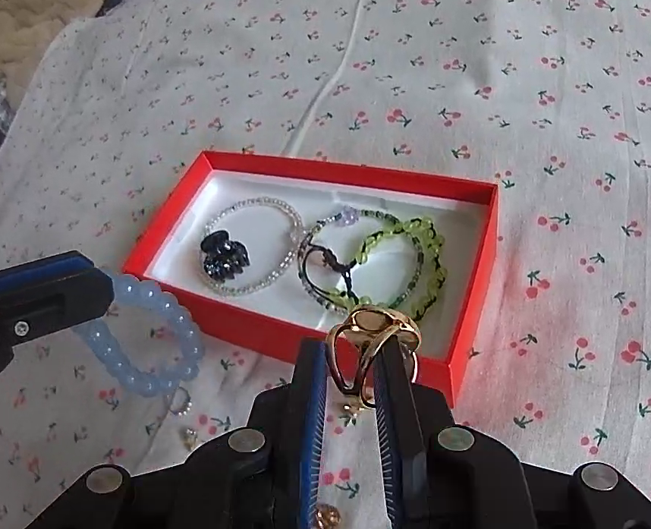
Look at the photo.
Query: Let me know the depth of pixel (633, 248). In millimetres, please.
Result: 214 mm
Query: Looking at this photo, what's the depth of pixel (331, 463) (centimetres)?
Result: 20.6 cm
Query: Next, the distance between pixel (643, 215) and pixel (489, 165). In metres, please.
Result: 0.099 m
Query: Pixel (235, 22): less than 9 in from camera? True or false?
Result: False
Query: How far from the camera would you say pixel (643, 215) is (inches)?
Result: 8.6 in
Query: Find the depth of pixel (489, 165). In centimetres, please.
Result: 26.6 cm
